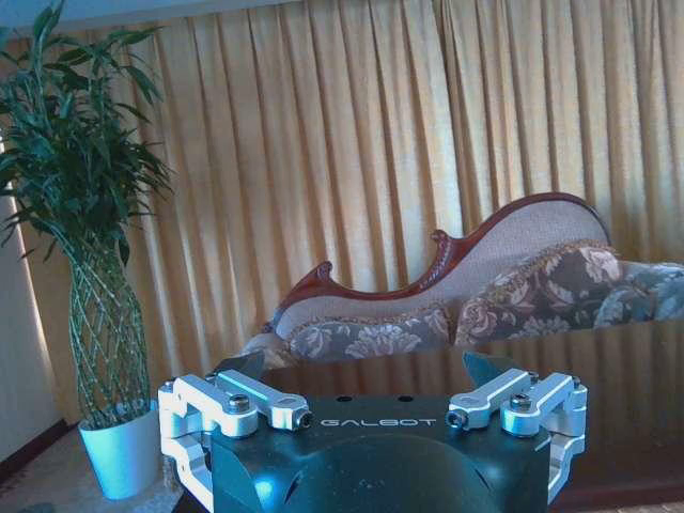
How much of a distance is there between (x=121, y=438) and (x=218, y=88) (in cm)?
191.4

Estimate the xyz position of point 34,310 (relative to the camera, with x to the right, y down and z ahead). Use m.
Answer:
(-1.867, 0.298, 2.516)

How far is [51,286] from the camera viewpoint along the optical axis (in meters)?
2.516

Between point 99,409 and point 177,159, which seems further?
point 177,159

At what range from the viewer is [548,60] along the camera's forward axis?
8.101 feet

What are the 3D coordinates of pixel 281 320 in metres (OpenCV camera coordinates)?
(-0.295, 0.278, 1.994)

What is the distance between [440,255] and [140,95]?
195.5cm

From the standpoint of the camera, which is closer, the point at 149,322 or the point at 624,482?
the point at 624,482

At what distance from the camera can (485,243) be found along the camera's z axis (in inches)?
78.62

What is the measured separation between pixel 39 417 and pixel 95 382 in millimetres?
952

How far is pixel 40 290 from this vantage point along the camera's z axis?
8.255ft

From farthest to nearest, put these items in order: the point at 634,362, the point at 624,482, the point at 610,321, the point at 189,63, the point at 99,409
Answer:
the point at 189,63 → the point at 99,409 → the point at 610,321 → the point at 634,362 → the point at 624,482

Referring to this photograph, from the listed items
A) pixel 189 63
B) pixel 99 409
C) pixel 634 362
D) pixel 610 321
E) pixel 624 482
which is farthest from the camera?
pixel 189 63

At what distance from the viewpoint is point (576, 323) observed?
1.688 m

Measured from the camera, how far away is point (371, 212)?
252.6 cm

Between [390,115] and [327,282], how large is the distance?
1105 mm

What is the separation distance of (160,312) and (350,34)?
6.570ft

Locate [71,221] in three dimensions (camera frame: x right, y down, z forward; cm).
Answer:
(-116.7, -16.9, 178.5)

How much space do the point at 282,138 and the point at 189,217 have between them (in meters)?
0.733

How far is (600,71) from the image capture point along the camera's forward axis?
2461mm

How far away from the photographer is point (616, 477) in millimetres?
418

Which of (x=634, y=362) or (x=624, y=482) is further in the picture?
(x=634, y=362)

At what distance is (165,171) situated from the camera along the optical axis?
2.392m
